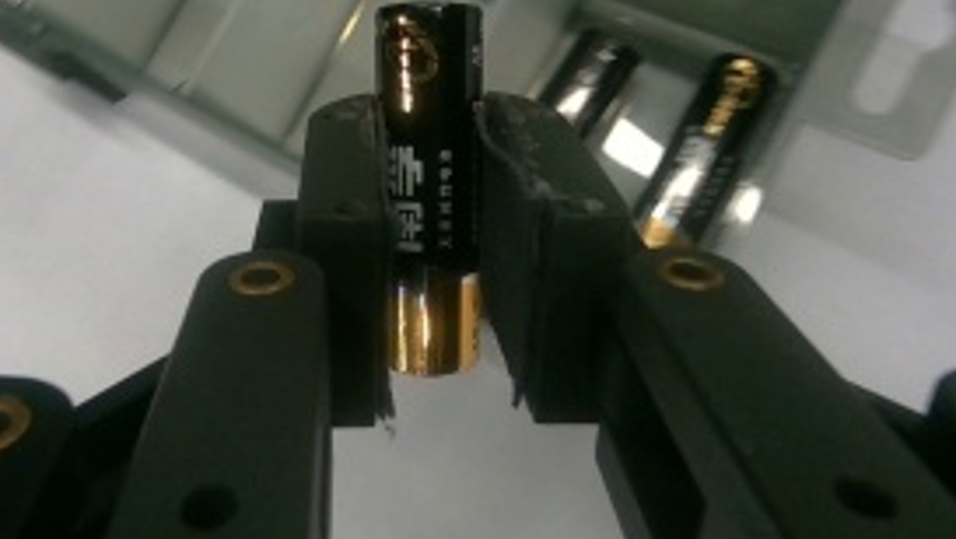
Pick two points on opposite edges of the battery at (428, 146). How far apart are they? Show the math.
Actual size: about 4.3 cm
Opposite edges: (428, 1), (428, 376)
Size in the image = 376 - 1 = 375 px
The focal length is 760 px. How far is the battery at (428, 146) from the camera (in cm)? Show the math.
Depth = focal length * actual size / size in the image = 760 * 4.3 / 375 = 8.7 cm
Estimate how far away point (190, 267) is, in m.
0.186
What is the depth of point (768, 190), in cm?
15.0
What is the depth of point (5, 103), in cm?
21.9
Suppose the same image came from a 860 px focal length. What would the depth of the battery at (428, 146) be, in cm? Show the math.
Depth = focal length * actual size / size in the image = 860 * 4.3 / 375 = 9.9 cm
